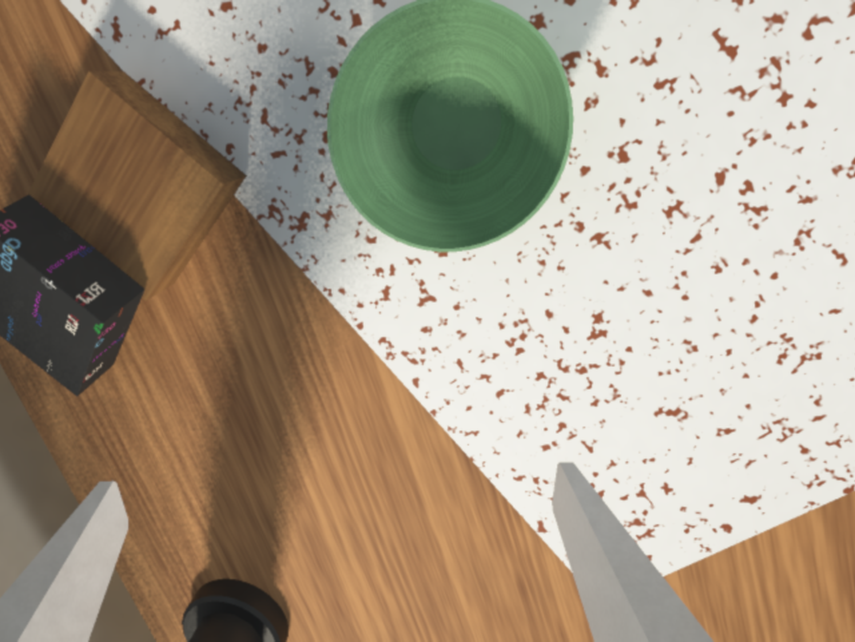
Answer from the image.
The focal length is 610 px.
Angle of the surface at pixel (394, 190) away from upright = 32 deg
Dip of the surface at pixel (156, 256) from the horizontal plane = 0 deg
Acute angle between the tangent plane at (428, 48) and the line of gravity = 36 deg
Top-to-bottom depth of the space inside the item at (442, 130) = 5.7 centimeters
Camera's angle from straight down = 23 deg
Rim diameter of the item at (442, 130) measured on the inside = 11.4 centimeters
